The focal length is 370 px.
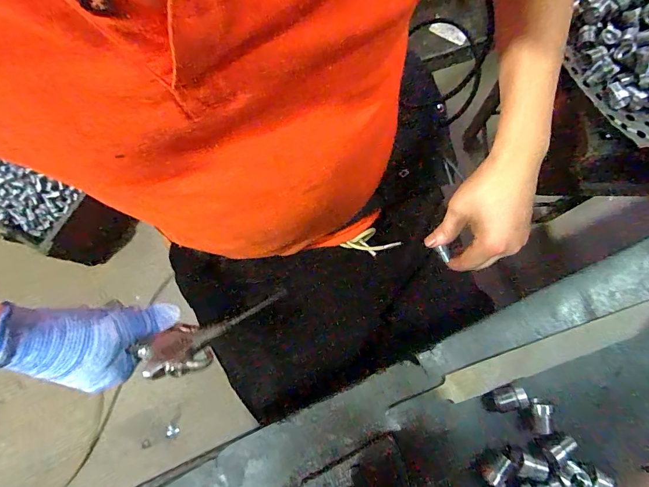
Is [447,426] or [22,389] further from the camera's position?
[22,389]

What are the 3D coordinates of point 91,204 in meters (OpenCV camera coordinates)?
(-0.523, -0.088, 0.906)

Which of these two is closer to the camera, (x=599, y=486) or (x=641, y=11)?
(x=599, y=486)

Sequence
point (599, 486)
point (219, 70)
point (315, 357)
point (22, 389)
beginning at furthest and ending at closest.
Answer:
point (22, 389), point (315, 357), point (599, 486), point (219, 70)

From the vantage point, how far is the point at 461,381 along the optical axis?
0.972 ft

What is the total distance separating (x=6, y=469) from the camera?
86.0 cm

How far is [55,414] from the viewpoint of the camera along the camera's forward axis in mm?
902

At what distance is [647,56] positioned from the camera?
1.162ft

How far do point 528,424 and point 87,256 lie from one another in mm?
977

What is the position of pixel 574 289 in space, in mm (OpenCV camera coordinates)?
(230, 43, 313)

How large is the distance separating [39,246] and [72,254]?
2.45 inches

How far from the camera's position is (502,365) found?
298 mm

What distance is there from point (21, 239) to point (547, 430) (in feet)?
3.306

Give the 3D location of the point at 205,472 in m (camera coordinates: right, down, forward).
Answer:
(-0.094, 0.186, 0.311)

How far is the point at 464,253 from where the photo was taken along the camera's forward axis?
0.333 meters

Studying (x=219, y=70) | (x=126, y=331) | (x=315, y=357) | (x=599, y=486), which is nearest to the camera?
(x=219, y=70)

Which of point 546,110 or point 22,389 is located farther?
point 22,389

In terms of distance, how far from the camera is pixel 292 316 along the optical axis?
1.449 ft

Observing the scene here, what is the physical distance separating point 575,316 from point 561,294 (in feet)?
0.072

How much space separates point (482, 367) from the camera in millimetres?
299

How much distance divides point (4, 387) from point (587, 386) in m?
1.158

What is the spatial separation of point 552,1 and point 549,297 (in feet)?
0.784

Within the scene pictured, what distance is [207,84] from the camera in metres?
0.178
